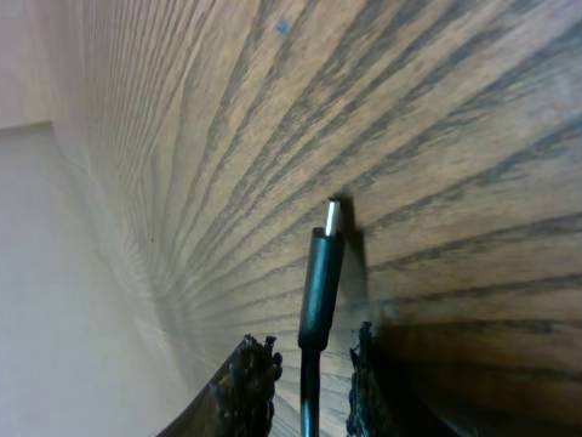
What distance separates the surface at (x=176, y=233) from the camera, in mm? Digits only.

223

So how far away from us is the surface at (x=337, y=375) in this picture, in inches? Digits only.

4.6

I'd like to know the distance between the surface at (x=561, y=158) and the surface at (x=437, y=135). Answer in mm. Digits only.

18

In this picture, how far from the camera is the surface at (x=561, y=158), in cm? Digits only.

4.5

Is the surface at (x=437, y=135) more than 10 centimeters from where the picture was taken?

No.

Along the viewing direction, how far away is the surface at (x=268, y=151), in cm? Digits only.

10.5

